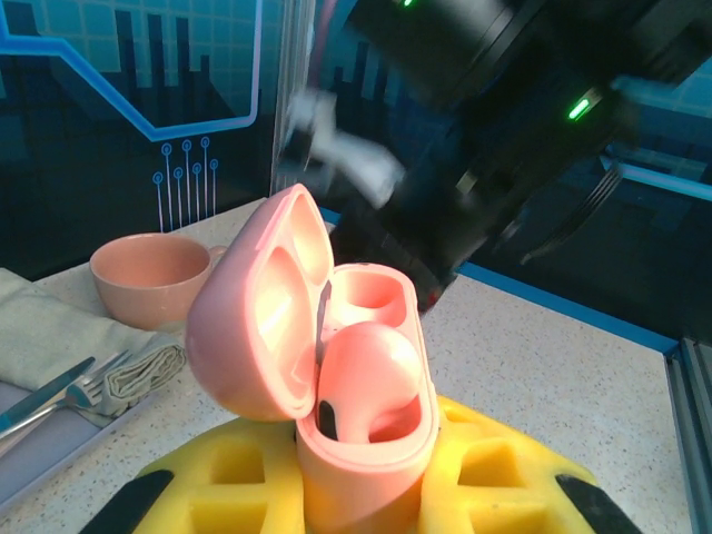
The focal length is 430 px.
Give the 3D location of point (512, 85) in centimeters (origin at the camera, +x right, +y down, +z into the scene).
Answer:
(6.9, -8.0, 19.0)

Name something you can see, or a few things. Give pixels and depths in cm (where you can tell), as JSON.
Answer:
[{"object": "fork", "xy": [77, 396], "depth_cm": 35.3}, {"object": "pink mug", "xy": [150, 279]}, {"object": "pink charging case", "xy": [258, 323], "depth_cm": 6.2}, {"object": "folded napkin", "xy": [67, 335], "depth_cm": 40.9}]

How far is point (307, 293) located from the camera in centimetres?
7.8

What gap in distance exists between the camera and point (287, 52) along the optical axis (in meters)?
0.75

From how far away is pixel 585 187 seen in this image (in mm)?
629

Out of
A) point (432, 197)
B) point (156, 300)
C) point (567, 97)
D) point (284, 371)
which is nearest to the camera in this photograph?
point (284, 371)

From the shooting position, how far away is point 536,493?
0.06 metres

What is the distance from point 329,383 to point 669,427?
21.44 inches

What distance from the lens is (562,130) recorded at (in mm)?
185

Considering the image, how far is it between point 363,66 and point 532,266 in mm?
435

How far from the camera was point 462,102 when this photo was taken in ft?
0.62

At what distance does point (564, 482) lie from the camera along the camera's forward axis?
6.3cm

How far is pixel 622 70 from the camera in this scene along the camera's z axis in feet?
0.56

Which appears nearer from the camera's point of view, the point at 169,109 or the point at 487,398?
the point at 487,398

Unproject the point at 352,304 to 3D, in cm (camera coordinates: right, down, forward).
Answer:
(-0.1, 0.9, 9.8)

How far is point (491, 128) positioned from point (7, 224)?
1.711 feet

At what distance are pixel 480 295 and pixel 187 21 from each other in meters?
0.56

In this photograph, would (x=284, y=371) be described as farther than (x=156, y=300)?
No
